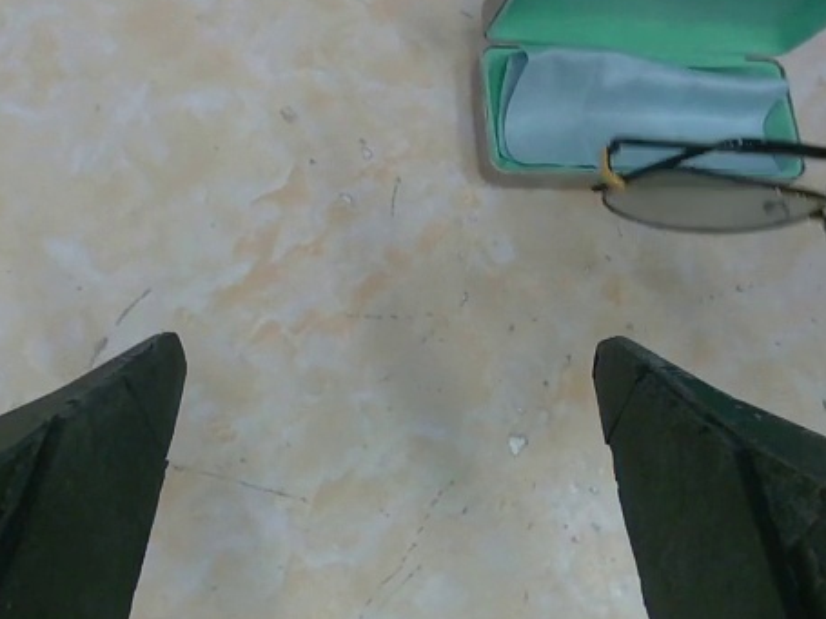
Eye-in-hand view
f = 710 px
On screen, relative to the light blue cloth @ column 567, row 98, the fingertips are lower.
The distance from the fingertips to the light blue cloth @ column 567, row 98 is 225 millimetres.
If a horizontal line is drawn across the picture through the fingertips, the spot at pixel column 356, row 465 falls below it.
